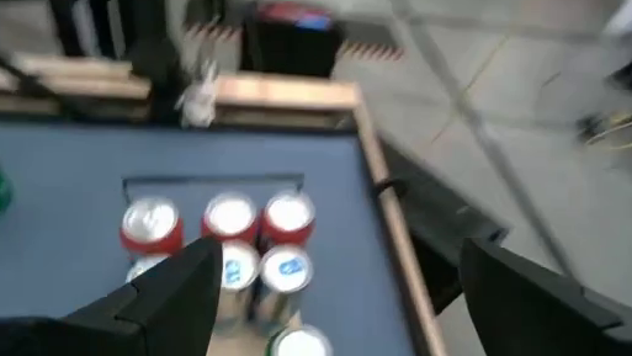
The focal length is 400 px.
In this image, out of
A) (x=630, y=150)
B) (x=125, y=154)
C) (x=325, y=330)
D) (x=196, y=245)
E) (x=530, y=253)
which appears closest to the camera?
(x=196, y=245)

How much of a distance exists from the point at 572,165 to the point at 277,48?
189.8cm

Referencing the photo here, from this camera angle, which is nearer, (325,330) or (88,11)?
(325,330)

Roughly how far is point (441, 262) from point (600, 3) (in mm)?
5031

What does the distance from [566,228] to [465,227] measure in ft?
4.28

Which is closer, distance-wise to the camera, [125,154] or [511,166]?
[125,154]

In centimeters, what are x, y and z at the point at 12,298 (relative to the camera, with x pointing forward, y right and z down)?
(48.3, -37.9, 15.1)

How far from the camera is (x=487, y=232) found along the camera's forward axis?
3.635ft

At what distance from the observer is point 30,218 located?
557mm

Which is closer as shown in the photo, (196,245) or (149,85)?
(196,245)

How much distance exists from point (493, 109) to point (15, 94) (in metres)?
2.65

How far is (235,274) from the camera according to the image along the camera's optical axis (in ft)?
1.27

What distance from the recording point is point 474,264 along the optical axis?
0.313ft

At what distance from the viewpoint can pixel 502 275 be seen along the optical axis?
84mm

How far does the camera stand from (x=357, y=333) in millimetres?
553

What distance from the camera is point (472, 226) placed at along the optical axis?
1.11 meters

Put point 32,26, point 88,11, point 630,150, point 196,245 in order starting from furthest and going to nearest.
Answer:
point 630,150 → point 32,26 → point 88,11 → point 196,245

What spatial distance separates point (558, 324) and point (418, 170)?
117.7 cm

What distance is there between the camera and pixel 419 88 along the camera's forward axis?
265.9 cm

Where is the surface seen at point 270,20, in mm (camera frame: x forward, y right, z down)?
(1970, -225, -777)

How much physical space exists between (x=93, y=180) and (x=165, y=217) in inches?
10.95

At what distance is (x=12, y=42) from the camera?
2.12 meters

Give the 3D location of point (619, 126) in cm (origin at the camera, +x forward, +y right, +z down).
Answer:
(279.4, 212.2, -36.1)
